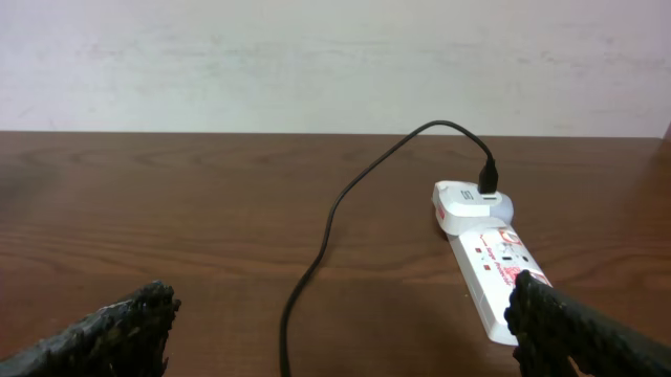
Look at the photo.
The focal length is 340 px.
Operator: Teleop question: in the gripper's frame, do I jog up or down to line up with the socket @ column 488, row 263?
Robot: down
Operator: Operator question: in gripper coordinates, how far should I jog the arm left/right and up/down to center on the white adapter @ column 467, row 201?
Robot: right 124 mm, then down 73 mm
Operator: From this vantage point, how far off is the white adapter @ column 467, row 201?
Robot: approx. 317 mm
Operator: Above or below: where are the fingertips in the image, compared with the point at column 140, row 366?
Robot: above
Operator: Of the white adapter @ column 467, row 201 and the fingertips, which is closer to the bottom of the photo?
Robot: the fingertips
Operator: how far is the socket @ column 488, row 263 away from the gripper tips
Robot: approx. 234 mm
